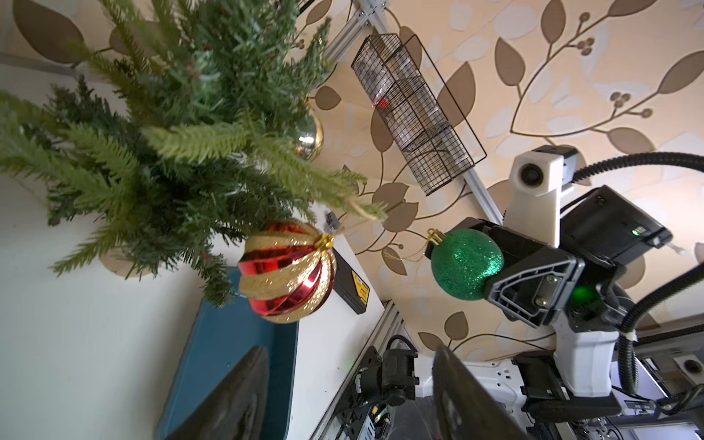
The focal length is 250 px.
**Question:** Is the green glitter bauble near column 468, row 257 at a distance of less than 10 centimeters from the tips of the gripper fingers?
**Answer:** no

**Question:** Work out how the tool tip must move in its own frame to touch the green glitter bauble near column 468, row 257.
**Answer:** right by 9.4 centimeters, down by 2.7 centimeters, forward by 10.2 centimeters

